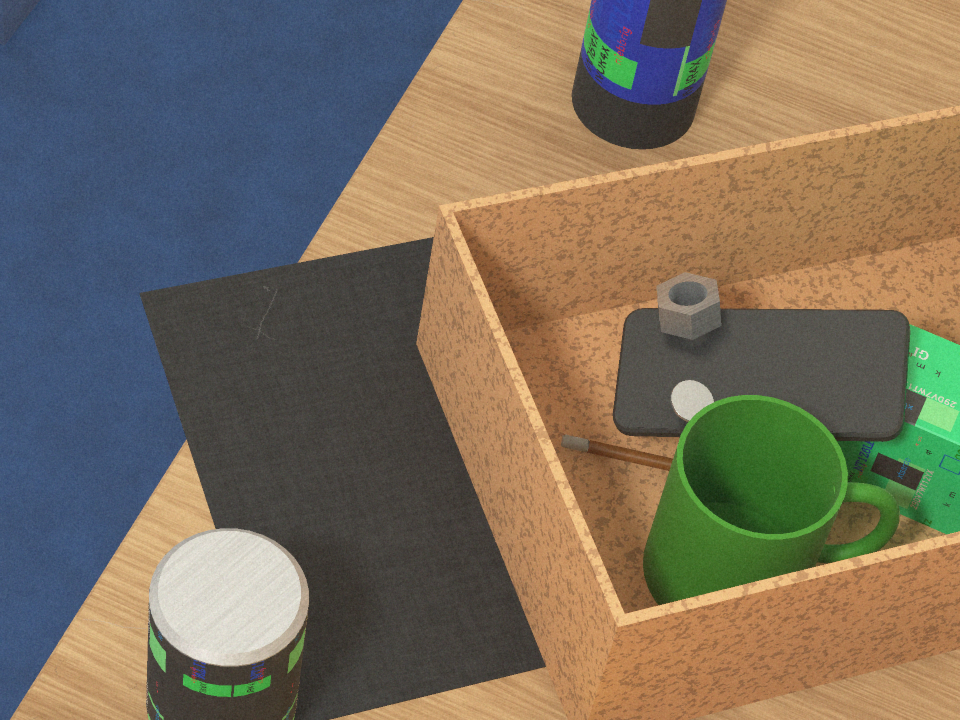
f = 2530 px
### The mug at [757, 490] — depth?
It's roughly 1.34 metres from the lens.

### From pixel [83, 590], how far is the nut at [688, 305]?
It's about 1.10 metres.

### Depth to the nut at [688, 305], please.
Estimated at 1.36 metres.

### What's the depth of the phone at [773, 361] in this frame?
Estimated at 1.33 metres.

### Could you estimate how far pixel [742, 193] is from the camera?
About 1.38 metres from the camera.

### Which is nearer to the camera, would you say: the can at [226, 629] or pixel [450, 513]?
The can at [226, 629] is nearer.

